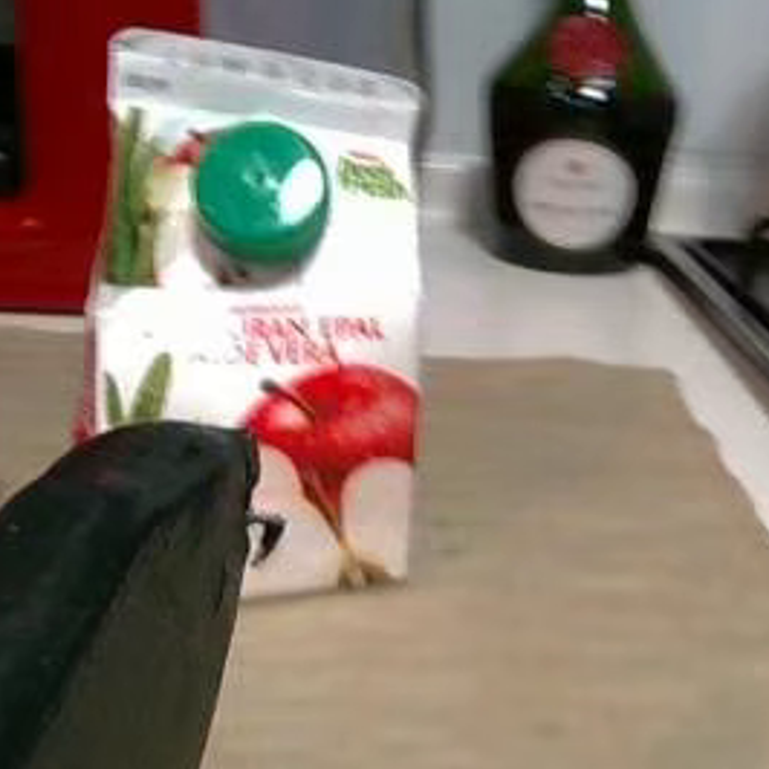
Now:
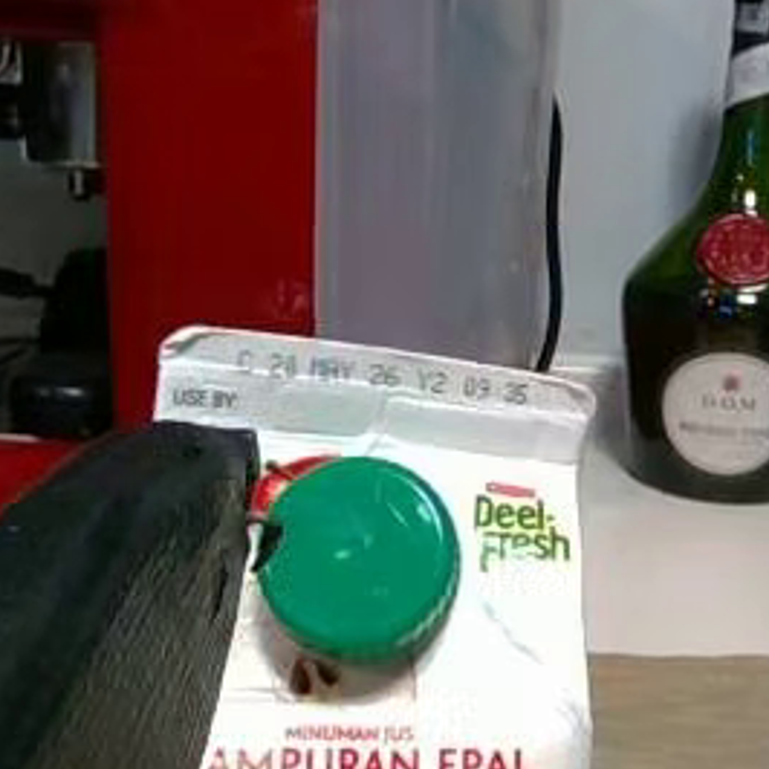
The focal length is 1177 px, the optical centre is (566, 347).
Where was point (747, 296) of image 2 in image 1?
[589, 89]
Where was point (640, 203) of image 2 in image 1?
[503, 14]
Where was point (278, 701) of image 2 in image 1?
[208, 290]
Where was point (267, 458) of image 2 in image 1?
[193, 128]
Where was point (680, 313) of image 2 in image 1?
[533, 105]
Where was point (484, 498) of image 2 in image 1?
[345, 159]
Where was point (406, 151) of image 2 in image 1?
out of view
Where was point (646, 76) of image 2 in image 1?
out of view
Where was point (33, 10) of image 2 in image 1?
out of view
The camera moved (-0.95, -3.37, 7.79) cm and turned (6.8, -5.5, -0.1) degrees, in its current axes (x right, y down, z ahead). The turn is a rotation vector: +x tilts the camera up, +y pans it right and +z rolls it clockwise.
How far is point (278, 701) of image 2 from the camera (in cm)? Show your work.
Match in image 1: (208, 290)
Lens distortion: small
With the camera's turn undone = (208, 290) rotated by (-6.8, 5.5, 0.1) degrees = (328, 429)
Shift in y = 429 - 701 = -272 px
Pixels from centre = 429 - 347 = 82 px
Depth = (focal length * move down - pixels from centre * move ahead) / shift = (1177 * (-3.37) - 82 * 7.79) / (-272) = (-3966.49 - 638.78) / (-272) = -4605.27 / (-272) = 16.9 cm
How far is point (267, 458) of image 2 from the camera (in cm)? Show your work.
Match in image 1: (193, 128)
Lens distortion: small
With the camera's turn undone = (193, 128) rotated by (-6.8, 5.5, 0.1) degrees = (319, 273)
Shift in y = 273 - 458 = -185 px
Pixels from centre = 273 - 347 = -74 px
Depth = (focal length * move down - pixels from centre * move ahead) / shift = (1177 * (-3.37) - (-74) * 7.79) / (-185) = (-3966.49 - (-576.46)) / (-185) = -3390.03 / (-185) = 18.3 cm
